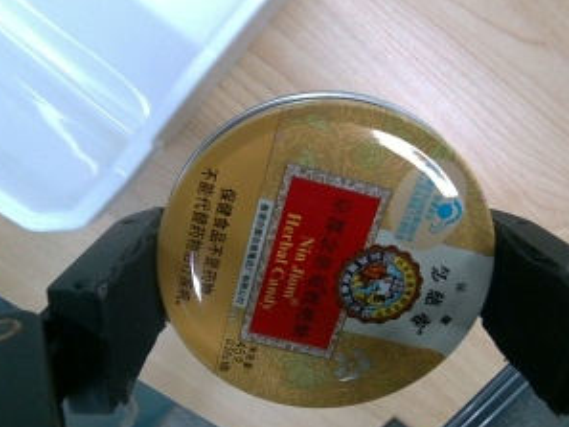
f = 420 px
Prompt: between the point at (x=156, y=64) and the point at (x=198, y=408) which is further from camera
Response: the point at (x=198, y=408)

Prompt: Which sits further from the lens, the point at (x=397, y=146) or the point at (x=79, y=167)?
Response: the point at (x=79, y=167)

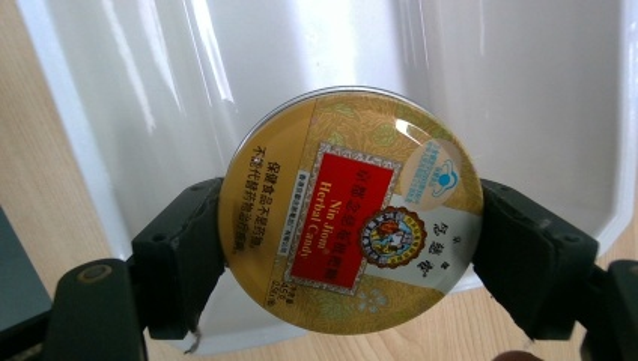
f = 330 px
Prompt: between the point at (x=160, y=77) and the point at (x=428, y=259) which is further from camera
Response: the point at (x=160, y=77)

Prompt: Which sits further from the lens, the point at (x=534, y=245) or the point at (x=169, y=137)?
Response: the point at (x=169, y=137)

